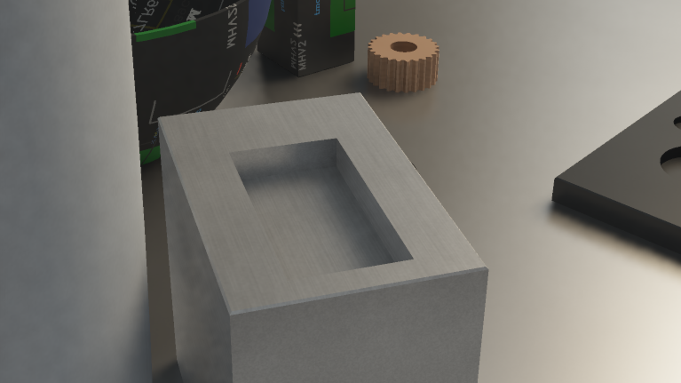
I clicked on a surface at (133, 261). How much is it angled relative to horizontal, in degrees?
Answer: around 89 deg
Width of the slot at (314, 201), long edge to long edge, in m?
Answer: around 0.027m
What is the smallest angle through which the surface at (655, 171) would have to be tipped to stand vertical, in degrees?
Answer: around 90 deg
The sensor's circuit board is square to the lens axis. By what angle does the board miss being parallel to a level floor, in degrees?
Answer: around 59 deg
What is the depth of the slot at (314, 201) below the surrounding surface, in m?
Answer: around 0.008m
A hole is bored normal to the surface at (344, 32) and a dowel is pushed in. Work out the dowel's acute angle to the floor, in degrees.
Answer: around 0 deg
